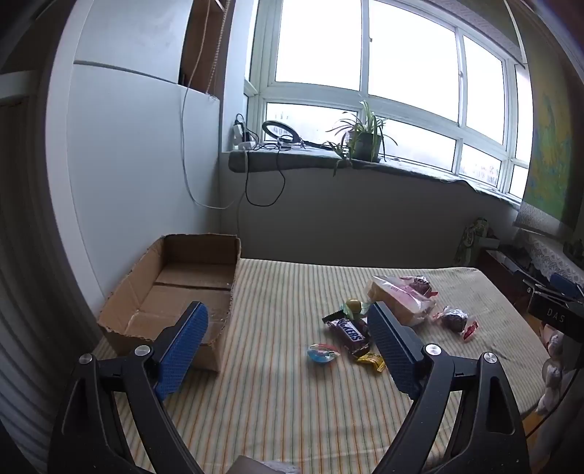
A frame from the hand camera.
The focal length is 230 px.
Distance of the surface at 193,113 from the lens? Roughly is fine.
493 mm
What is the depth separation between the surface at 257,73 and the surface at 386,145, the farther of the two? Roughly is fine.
226 mm
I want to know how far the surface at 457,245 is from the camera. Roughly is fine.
863 mm
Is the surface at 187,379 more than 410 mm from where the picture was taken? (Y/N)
N
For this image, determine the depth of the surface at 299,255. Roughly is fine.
886 mm
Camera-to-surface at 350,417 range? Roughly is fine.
182 mm
